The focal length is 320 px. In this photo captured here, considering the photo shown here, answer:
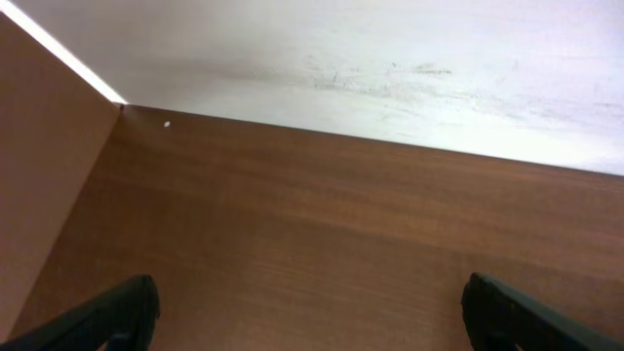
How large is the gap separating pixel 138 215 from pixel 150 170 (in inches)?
3.17

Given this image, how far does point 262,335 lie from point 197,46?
38.5 cm

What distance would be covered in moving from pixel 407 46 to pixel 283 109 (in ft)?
0.73

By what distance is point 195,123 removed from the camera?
0.56 meters

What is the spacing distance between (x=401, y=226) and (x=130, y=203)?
0.43 meters

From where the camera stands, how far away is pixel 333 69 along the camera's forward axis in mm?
376

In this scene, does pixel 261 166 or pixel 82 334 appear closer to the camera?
pixel 82 334

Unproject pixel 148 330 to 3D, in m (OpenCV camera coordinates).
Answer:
(-0.047, 0.044, 0.089)

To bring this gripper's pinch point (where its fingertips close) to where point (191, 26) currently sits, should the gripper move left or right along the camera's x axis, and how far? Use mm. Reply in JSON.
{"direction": "left", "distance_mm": 138}

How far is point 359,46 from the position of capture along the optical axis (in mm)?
332

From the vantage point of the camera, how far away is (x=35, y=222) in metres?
0.48

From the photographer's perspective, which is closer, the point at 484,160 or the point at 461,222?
the point at 461,222

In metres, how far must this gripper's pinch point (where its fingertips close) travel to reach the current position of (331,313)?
0.36

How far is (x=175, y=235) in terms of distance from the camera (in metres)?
0.49

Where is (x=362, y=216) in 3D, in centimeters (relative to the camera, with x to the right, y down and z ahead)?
(7.3, 6.0, 46.8)

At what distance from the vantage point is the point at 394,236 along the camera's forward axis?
0.45 m

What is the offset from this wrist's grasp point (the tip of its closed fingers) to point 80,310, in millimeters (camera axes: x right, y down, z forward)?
(-50, -4, -26)

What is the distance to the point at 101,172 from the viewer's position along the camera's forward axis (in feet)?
1.80

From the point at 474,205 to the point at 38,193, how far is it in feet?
2.15

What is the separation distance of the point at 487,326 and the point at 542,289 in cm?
42.3

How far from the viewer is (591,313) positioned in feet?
1.28

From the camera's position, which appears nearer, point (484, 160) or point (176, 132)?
point (484, 160)

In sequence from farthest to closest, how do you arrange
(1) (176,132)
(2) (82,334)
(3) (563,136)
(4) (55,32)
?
(1) (176,132), (4) (55,32), (3) (563,136), (2) (82,334)

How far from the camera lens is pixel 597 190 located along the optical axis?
44.4cm

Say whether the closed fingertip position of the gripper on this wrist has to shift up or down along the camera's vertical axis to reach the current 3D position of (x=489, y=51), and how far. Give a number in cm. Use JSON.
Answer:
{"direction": "up", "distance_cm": 15.3}

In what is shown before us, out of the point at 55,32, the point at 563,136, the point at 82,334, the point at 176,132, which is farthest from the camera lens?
the point at 176,132

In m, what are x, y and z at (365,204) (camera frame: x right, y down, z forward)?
(0.078, 0.042, 0.474)
